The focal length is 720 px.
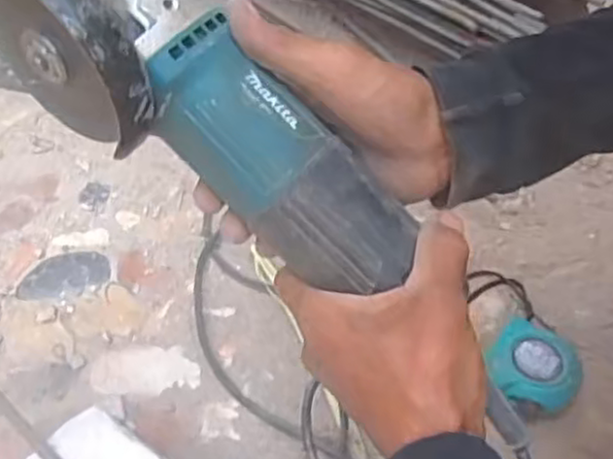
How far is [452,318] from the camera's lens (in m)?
0.322

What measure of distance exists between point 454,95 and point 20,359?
46.3cm

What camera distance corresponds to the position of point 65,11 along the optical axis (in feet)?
0.920

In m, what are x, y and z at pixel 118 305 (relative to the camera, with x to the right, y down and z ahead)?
(-0.173, 0.069, 0.658)

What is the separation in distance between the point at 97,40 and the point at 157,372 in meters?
0.388

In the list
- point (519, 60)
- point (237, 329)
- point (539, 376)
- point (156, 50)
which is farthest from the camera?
point (237, 329)

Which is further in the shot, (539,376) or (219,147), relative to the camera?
(539,376)

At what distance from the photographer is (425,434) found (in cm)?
31.0

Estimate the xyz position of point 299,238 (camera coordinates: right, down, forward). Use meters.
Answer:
(-0.004, 0.004, 0.340)

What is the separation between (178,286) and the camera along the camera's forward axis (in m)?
0.665

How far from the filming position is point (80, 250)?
0.694 metres

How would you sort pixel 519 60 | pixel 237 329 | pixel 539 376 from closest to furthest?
pixel 519 60
pixel 539 376
pixel 237 329

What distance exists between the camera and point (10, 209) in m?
0.730

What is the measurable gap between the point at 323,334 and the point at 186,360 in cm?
30.5

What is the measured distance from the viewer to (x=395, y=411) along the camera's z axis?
32.6cm

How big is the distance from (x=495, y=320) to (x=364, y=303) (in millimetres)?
328

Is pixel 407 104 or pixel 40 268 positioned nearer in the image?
pixel 407 104

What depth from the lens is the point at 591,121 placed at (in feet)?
1.169

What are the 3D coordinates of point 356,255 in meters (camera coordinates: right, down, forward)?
(0.022, 0.012, 0.337)

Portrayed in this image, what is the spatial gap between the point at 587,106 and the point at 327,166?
127 mm

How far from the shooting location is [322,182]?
335mm

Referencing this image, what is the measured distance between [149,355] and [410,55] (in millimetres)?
454

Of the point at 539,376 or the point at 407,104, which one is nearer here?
the point at 407,104
